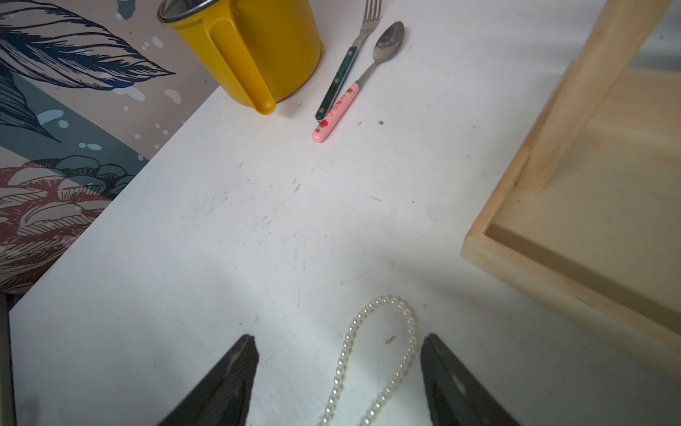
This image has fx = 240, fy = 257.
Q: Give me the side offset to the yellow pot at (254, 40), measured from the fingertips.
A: Roughly 9.4 cm to the left.
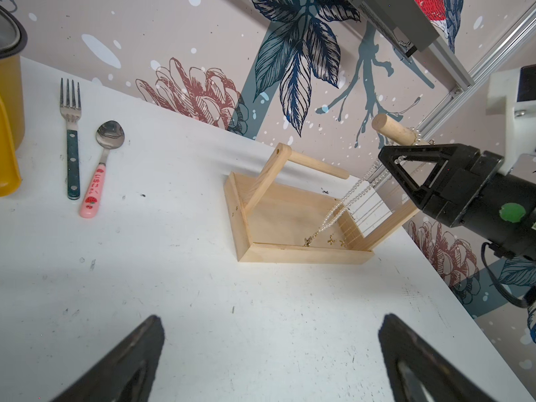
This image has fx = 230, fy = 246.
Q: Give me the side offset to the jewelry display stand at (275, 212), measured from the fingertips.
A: Roughly 1.0 cm to the right.
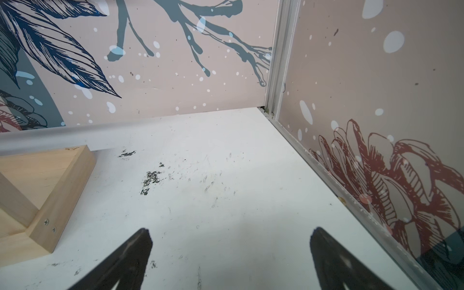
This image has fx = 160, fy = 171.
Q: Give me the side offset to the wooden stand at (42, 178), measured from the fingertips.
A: Roughly 30.2 cm to the left.
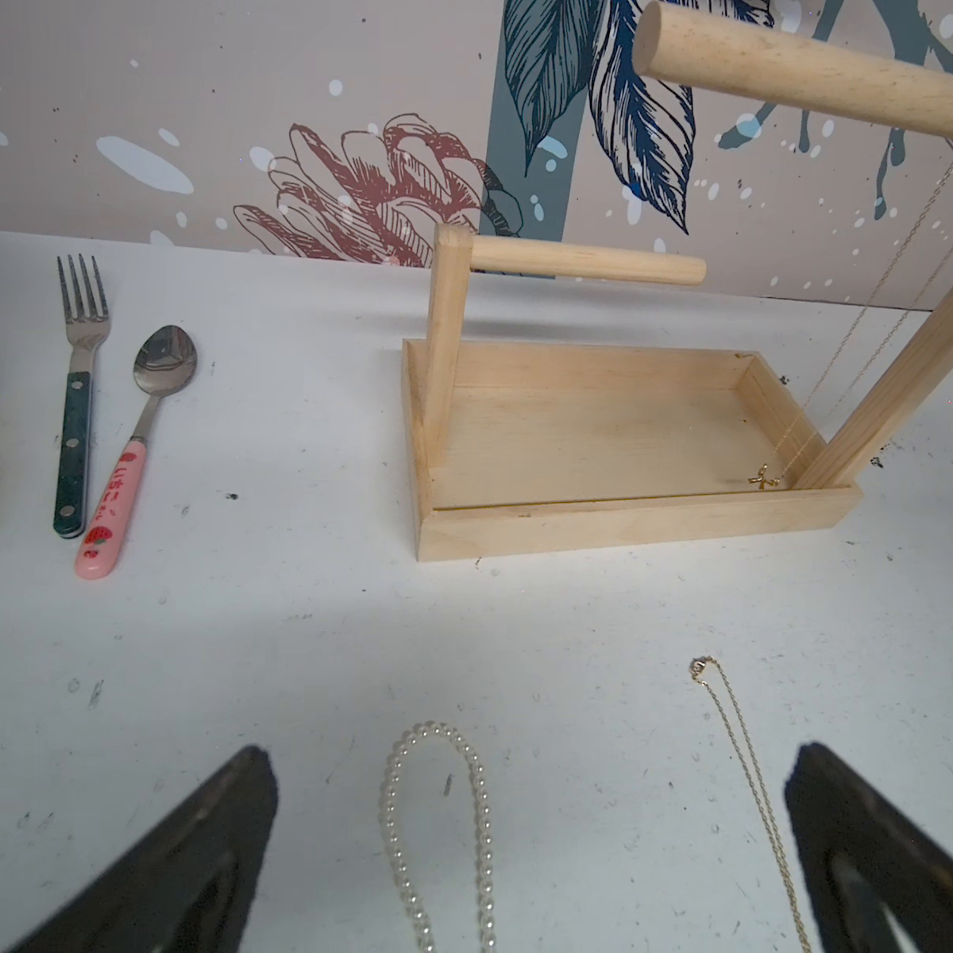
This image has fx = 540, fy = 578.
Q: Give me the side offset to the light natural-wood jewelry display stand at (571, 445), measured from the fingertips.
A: Roughly 3.2 cm to the right.
